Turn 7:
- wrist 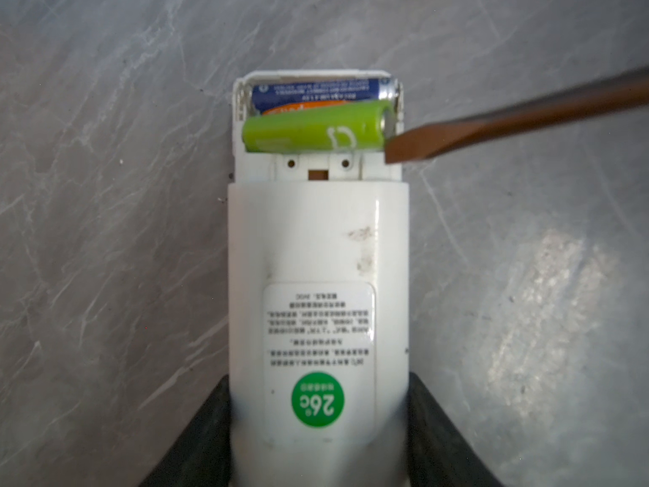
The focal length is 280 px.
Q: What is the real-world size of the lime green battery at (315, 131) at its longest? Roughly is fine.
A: roughly 42 millimetres
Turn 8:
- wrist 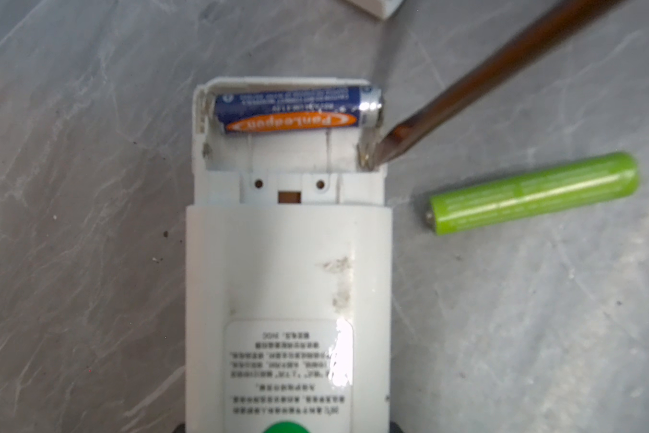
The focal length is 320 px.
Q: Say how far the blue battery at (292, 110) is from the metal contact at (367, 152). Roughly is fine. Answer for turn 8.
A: roughly 23 millimetres
